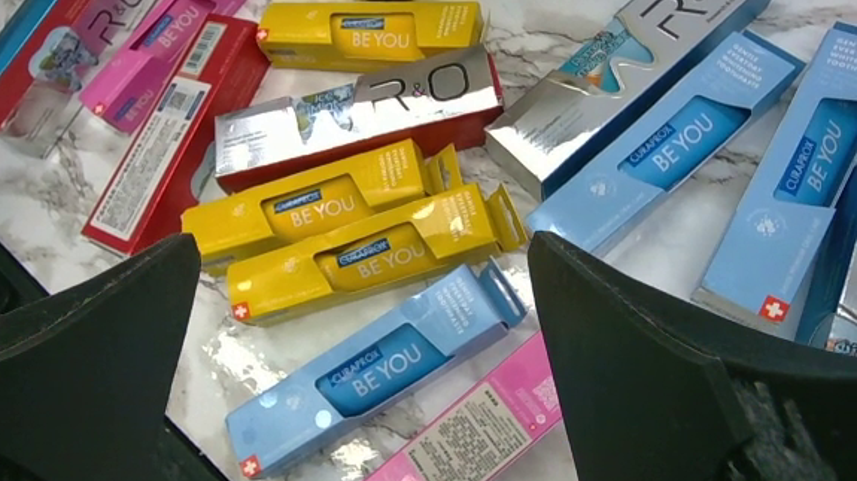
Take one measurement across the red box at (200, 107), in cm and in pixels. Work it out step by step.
Actual size: about 18.3 cm
Endpoints: (119, 252), (249, 21)
Size in the image = sqrt((249 - 119)^2 + (252 - 21)^2) = 265 px
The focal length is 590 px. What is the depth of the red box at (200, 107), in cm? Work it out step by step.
Depth = focal length * actual size / size in the image = 590 * 18.3 / 265 = 40.7 cm
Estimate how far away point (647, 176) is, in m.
0.309
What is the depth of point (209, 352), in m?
0.376
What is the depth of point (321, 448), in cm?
33.1
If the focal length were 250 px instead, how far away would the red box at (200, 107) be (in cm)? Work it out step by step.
Depth = focal length * actual size / size in the image = 250 * 18.3 / 265 = 17.3 cm
